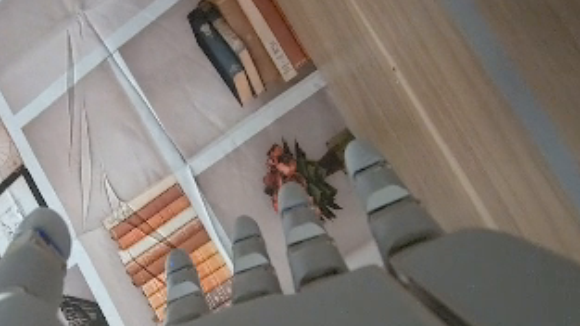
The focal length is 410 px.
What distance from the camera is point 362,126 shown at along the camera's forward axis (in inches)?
18.59

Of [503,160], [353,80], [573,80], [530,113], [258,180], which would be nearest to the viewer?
[573,80]

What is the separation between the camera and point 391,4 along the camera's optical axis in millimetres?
291

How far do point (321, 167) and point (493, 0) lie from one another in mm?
286

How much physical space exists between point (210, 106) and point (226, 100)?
2.0cm

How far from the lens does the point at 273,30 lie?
492mm

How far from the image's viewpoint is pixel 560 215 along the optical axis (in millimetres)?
264

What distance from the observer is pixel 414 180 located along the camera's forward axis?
0.42 meters

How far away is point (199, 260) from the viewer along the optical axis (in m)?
0.46

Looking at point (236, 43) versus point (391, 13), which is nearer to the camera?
point (391, 13)

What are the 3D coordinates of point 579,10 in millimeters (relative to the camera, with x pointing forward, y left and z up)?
(187, -95, 48)

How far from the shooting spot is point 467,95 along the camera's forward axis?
27.8cm

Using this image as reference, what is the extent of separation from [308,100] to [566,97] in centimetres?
29.4

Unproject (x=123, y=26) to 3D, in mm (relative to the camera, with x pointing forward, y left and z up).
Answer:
(473, 199, 153)

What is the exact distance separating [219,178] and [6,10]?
1.134 feet

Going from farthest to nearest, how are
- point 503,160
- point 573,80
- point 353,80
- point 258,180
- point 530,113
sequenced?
1. point 258,180
2. point 353,80
3. point 503,160
4. point 530,113
5. point 573,80

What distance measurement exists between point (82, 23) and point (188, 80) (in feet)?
0.50

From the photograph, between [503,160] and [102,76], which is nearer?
[503,160]

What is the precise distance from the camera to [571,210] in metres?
0.25

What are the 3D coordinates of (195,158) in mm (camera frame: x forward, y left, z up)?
(468, 109, 5)

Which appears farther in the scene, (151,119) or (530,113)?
(151,119)

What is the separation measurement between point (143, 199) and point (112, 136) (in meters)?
0.08

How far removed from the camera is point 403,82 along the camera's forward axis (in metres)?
0.34
